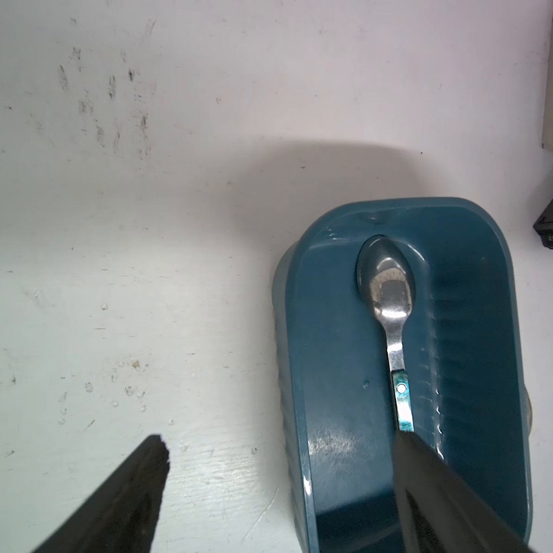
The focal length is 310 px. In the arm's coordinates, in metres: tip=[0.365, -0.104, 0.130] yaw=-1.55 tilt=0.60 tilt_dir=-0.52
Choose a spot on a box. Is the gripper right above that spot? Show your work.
Box: at (334, 363)
Spot straight below the gripper: (224, 359)
Offset right in the picture ≈ 0.083 m
Offset up in the picture ≈ -0.009 m
Picture right, in the arm's axes = (cos(yaw), sin(yaw)) = (cos(-1.55), sin(-1.55)) = (0.021, -1.000)
Picture up, in the arm's axes = (-sin(yaw), cos(yaw)) = (1.000, 0.021)
Move = offset right × picture right + offset up × picture up = 0.083 × (0.021, -1.000) + (-0.009) × (1.000, 0.021) = (-0.007, -0.083) m
New position = tip + move = (0.365, -0.104) + (-0.007, -0.083) = (0.358, -0.187) m
Length of the move = √((-0.007)² + (-0.083)²) = 0.083 m
Lined up (within 0.02 m)? 0.083 ≥ 0.02, so no
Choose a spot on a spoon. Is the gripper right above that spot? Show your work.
Spoon: at (387, 287)
Spot straight below the gripper: (224, 359)
Offset right in the picture ≈ 0.117 m
Offset up in the picture ≈ 0.046 m
Picture right, in the arm's axes = (cos(yaw), sin(yaw)) = (cos(-1.55), sin(-1.55)) = (0.021, -1.000)
Picture up, in the arm's axes = (-sin(yaw), cos(yaw)) = (1.000, 0.021)
Move = offset right × picture right + offset up × picture up = 0.117 × (0.021, -1.000) + 0.046 × (1.000, 0.021) = (0.048, -0.116) m
New position = tip + move = (0.365, -0.104) + (0.048, -0.116) = (0.413, -0.220) m
Length of the move = √(0.048² + (-0.116)²) = 0.126 m
Lined up (within 0.02 m)? 0.126 ≥ 0.02, so no
